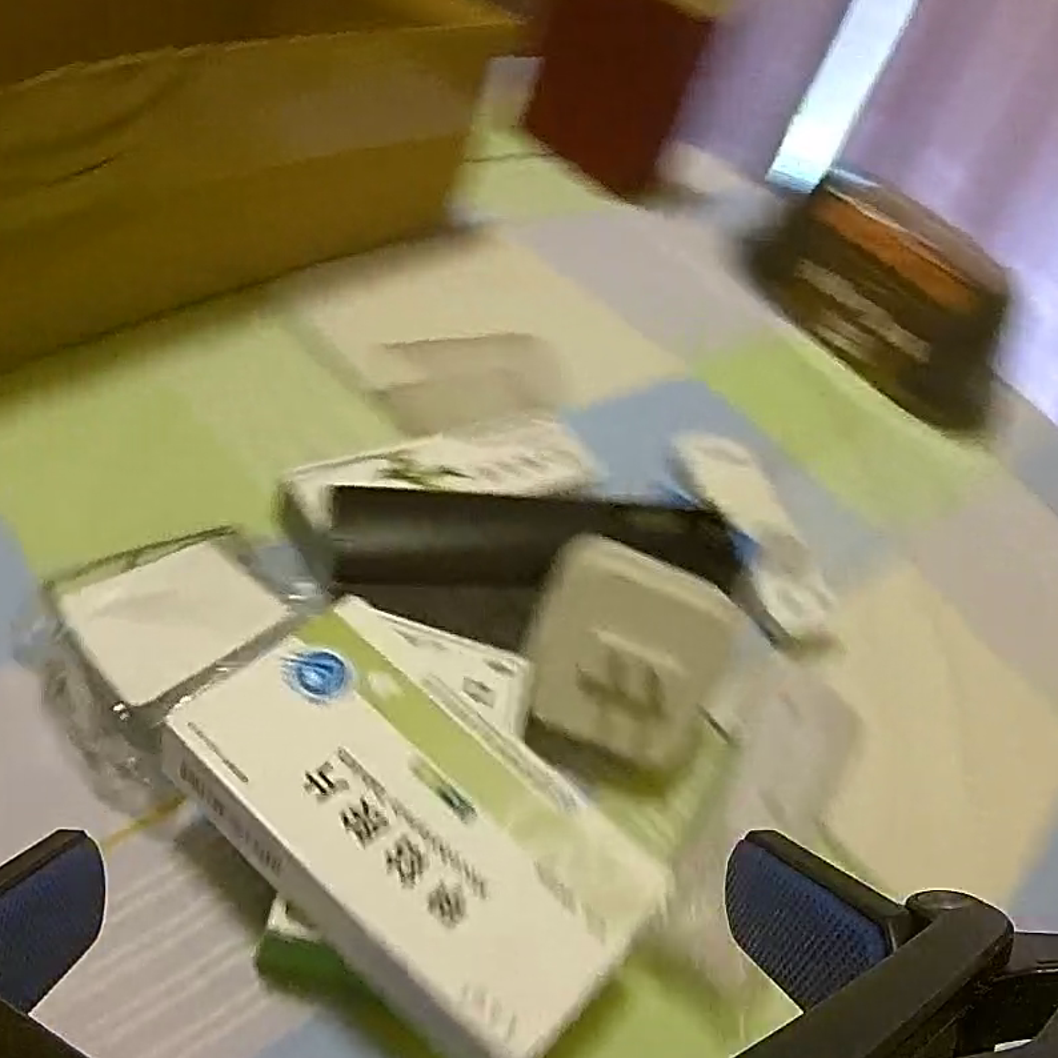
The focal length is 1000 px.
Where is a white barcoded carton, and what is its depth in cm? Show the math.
Pixel: (456, 872)
Endpoints: (233, 674), (592, 997)
Size in pixels = √((592 - 233)² + (997 - 674)²) = 483 px
Physical size ≈ 12.0 cm
Distance = focal length × physical size / size in pixels = 1000 × 12.0 / 483 = 24.8 cm
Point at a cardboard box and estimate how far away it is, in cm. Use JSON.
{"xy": [19, 149], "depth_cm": 30.8}
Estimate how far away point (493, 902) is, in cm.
22.8
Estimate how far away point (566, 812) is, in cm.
24.9
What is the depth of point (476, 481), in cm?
37.0
